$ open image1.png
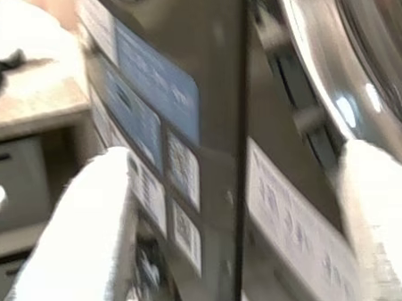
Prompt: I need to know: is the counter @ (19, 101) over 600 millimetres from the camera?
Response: Yep.

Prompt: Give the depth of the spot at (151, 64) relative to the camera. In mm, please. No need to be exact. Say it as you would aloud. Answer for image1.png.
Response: Eight hundred twenty-five millimetres.

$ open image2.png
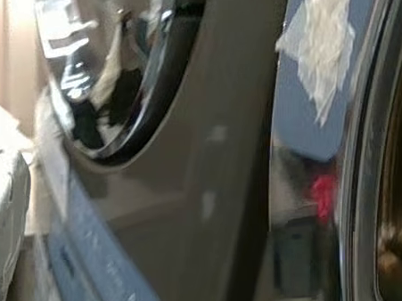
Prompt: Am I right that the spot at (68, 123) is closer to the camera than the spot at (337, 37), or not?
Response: Nope.

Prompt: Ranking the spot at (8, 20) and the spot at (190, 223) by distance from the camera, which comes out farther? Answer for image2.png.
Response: The spot at (8, 20).

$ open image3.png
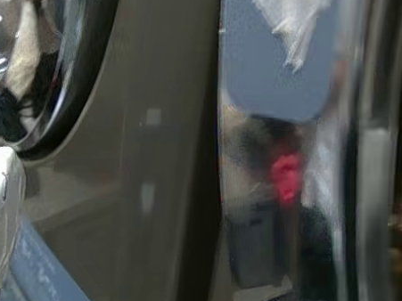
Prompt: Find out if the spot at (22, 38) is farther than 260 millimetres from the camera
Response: Yep.

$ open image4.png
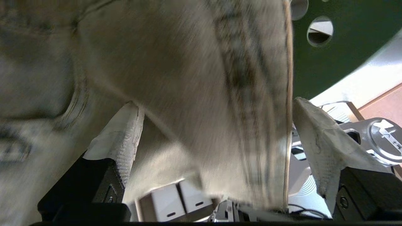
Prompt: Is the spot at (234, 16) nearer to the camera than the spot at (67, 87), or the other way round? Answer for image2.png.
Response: The spot at (234, 16).

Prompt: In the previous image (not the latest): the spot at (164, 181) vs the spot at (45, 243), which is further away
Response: The spot at (45, 243).

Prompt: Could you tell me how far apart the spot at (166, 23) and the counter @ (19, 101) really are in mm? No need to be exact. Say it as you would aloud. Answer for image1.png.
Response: Eight hundred forty millimetres.

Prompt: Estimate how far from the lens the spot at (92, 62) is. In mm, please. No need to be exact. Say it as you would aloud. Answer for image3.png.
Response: Four hundred seven millimetres.

